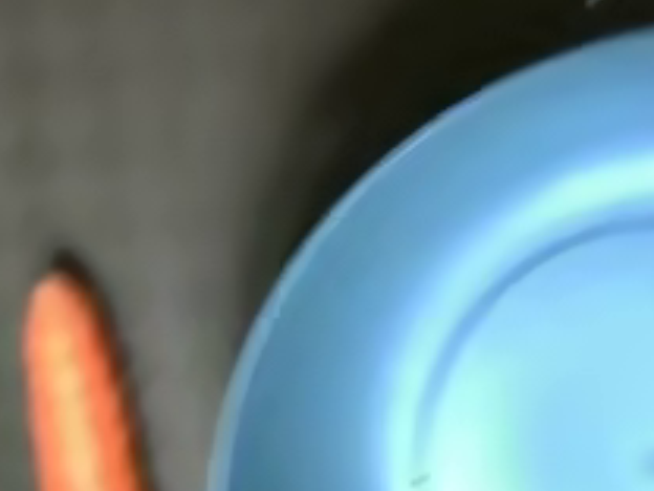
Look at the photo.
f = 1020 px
1. Which is nearer to us in this shot, the point at (413, 215) or the point at (212, 325)?
point at (413, 215)
2. Compute the depth of the point at (532, 332) in camera coordinates. [centimetres] No need to be exact. Just the number.
24
3. What distance separates the point at (576, 350) from the camera, in centimetres? No need to be exact. Just the number.
24
